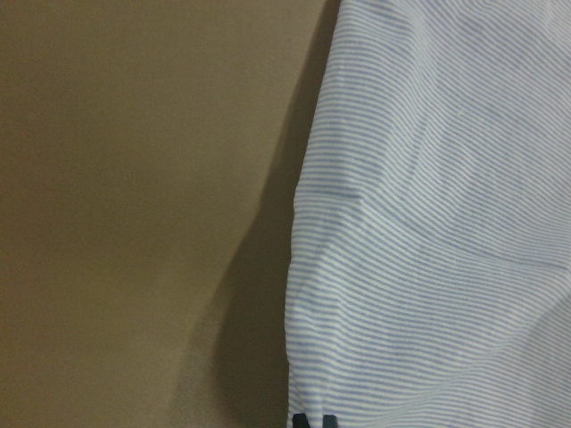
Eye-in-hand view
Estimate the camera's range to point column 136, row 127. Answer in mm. 160
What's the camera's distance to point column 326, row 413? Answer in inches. 6.3
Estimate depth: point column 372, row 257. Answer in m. 0.186
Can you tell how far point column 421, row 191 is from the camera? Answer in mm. 203
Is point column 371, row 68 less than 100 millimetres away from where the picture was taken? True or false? False
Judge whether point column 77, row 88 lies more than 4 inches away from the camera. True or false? True
